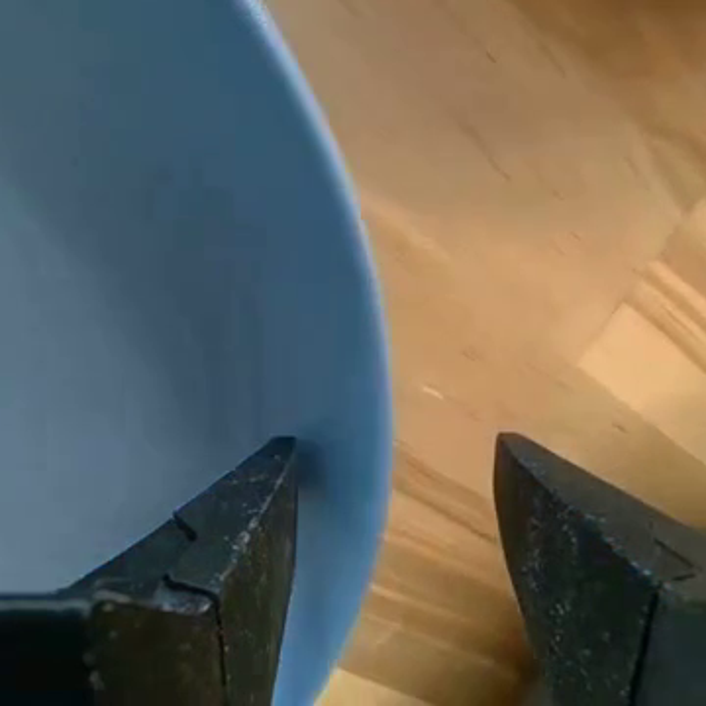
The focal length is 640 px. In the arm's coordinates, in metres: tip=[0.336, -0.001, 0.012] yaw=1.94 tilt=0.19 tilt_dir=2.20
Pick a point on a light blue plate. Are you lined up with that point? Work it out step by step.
Light blue plate: pixel (40, 293)
Spot straight below the gripper: (386, 435)
Error right in the image ≈ -0.059 m
Error up in the image ≈ 0.028 m
Image right, in the arm's axes = (cos(yaw), sin(yaw)) = (cos(1.94), sin(1.94)) = (-0.361, 0.933)
Image up, in the arm's axes = (-sin(yaw), cos(yaw)) = (-0.933, -0.361)
Move = error right × image right + error up × image up = -0.059 × (-0.361, 0.933) + 0.028 × (-0.933, -0.361) = (-0.005, -0.065) m
Target = tip + move = (0.336, -0.001) + (-0.005, -0.065) = (0.331, -0.066) m
Distance to move = √((-0.005)² + (-0.065)²) = 0.065 m
Lined up (within 0.02 m)? 0.065 ≥ 0.02, so no
